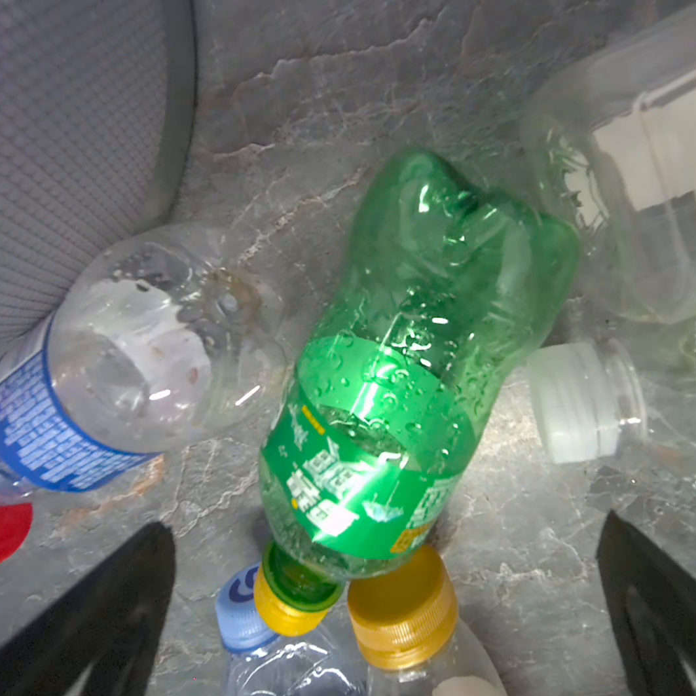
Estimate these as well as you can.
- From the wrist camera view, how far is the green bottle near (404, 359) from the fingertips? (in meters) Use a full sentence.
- From the end effector fingertips to the green bottle near (404, 359) it is 0.040 m.
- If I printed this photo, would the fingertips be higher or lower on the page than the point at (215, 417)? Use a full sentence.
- In the photo, the fingertips appear lower than the point at (215, 417).
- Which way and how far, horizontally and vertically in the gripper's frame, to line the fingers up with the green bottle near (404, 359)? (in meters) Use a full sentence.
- To center the green bottle near (404, 359) on the tool axis, the gripper moves 0.006 m right and 0.024 m up.
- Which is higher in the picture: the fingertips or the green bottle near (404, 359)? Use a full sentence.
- The green bottle near (404, 359) is higher in the picture.
